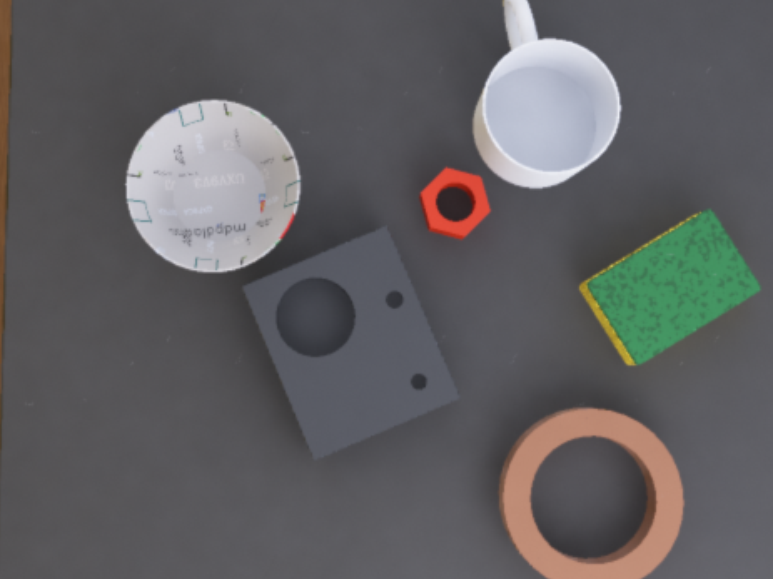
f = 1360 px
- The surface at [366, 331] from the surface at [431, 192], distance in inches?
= 4
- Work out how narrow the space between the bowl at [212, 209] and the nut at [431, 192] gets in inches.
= 3
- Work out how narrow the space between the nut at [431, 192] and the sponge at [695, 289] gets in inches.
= 3
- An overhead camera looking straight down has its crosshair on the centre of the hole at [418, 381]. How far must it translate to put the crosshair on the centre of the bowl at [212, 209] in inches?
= 7
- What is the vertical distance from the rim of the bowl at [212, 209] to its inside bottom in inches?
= 2
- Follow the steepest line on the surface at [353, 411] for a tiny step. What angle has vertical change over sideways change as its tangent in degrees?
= 0
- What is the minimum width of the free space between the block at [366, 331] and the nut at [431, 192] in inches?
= 1
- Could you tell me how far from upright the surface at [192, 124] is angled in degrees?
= 26
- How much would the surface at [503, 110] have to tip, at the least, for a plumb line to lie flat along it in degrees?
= 90
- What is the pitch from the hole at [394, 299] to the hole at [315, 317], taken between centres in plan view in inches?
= 2
